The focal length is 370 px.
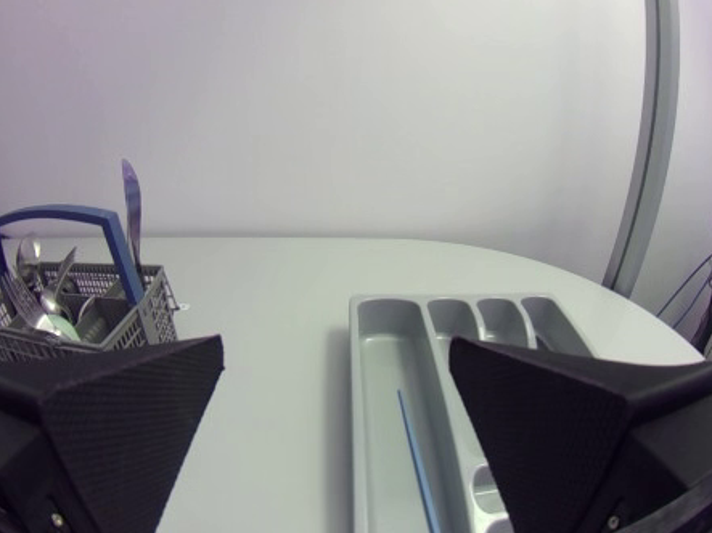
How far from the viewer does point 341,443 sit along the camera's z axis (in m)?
0.32

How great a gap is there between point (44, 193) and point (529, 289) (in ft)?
3.67

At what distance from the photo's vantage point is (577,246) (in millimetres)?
820

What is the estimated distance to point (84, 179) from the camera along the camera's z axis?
666 millimetres

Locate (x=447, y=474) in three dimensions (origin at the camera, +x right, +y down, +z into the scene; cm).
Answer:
(7.8, 17.5, 26.5)

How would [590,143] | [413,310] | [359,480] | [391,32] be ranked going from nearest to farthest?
1. [359,480]
2. [413,310]
3. [391,32]
4. [590,143]

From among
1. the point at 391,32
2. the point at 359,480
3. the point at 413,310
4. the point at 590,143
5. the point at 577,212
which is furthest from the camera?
the point at 577,212

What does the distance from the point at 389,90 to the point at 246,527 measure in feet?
2.31

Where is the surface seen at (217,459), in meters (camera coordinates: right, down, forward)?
(-0.125, 0.181, 0.287)

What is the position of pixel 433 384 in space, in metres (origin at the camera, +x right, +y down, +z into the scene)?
(0.078, 0.119, 0.348)

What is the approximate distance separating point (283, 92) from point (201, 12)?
24.6 centimetres

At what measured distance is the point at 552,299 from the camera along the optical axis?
445 mm

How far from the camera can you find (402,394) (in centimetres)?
37.8

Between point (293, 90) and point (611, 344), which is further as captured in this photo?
point (293, 90)

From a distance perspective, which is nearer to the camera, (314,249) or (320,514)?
(320,514)

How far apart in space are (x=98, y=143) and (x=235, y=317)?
547 millimetres

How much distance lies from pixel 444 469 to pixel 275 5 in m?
0.76

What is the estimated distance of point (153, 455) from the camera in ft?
0.20

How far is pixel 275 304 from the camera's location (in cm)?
52.7

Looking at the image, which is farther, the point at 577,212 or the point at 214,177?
the point at 577,212

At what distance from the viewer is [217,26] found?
555mm

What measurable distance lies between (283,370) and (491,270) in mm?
419

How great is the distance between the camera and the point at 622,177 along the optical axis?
73.1 cm
